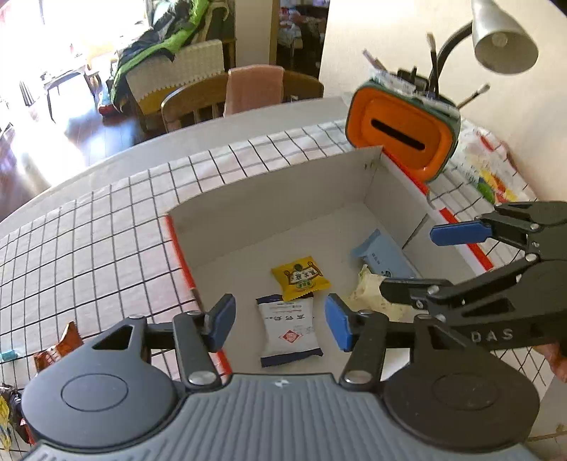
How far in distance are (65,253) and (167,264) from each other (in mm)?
187

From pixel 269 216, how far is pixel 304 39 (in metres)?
3.325

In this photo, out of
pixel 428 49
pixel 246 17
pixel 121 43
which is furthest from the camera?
pixel 121 43

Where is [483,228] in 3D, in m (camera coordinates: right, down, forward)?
(0.158, -0.006, 0.162)

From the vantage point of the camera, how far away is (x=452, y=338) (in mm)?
72

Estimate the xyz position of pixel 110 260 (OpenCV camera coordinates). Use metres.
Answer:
(-0.236, 0.034, 0.313)

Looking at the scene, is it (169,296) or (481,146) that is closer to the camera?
(169,296)

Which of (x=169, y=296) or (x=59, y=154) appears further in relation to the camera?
(x=59, y=154)

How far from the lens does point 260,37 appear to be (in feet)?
5.266

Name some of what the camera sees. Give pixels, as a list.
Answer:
- brown snack wrapper [59, 349]

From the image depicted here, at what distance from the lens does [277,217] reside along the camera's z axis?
1.064 feet

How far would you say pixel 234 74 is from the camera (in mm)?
593

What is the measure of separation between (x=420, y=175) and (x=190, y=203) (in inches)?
14.41

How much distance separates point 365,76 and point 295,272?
90.7 cm

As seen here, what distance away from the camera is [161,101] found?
5.032ft

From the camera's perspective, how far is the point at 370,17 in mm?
663

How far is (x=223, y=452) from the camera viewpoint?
36 millimetres

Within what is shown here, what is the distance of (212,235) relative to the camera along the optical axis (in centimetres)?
28.9
